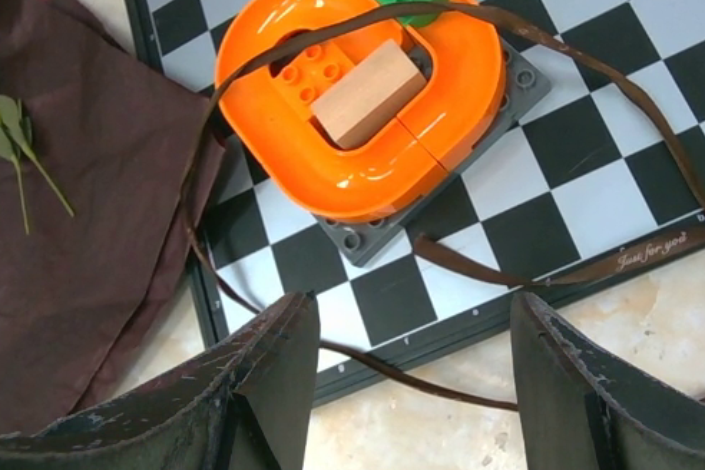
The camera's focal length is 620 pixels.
Q: In the left-right direction, how far is the thin brown ribbon from the fingers in metres?
A: 0.10 m to the right
Q: How far does the camera sit from the thin brown ribbon in metres?
A: 0.26 m
